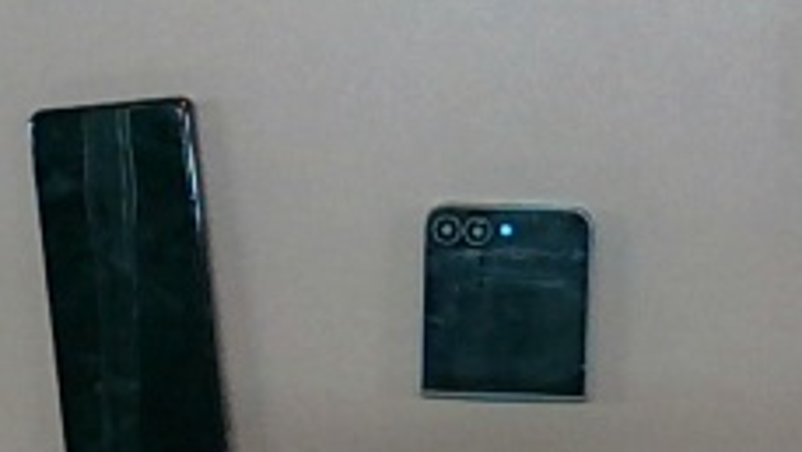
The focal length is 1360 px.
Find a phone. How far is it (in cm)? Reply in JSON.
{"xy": [117, 166], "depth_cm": 58.4}
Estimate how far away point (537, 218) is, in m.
0.581
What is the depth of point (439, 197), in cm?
58.6
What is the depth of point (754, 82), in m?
0.574
